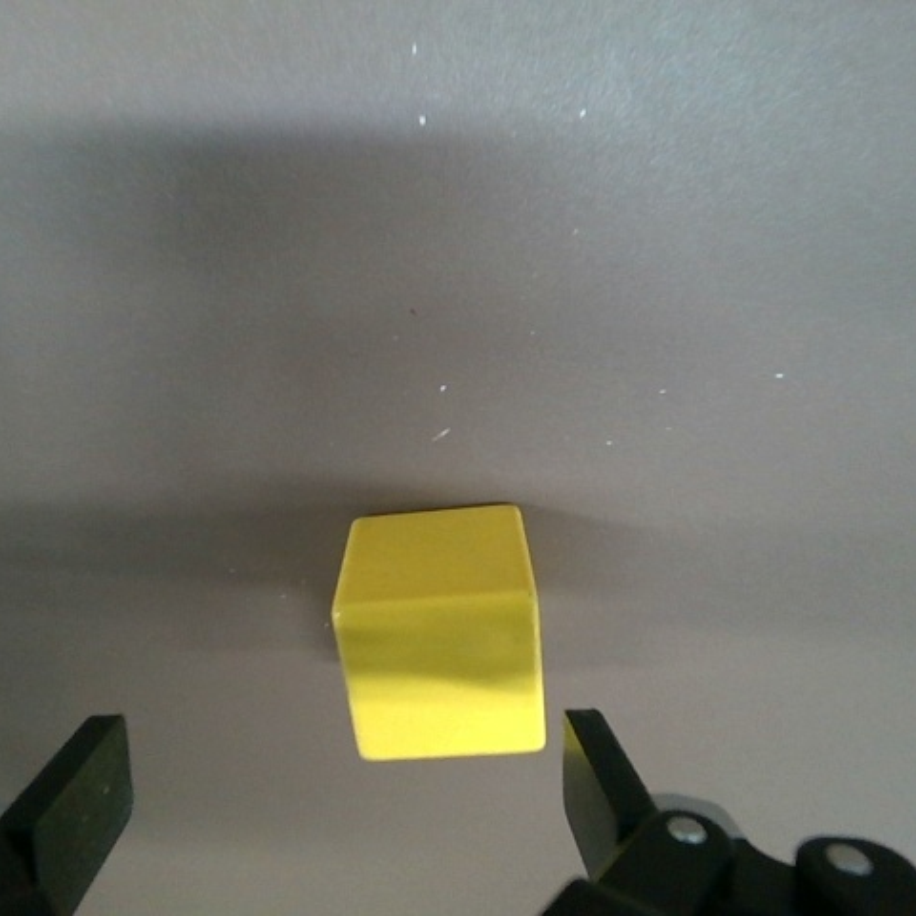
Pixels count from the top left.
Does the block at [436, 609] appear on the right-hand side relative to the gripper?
yes

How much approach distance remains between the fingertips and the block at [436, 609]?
The block at [436, 609] is 1.3 centimetres ahead.

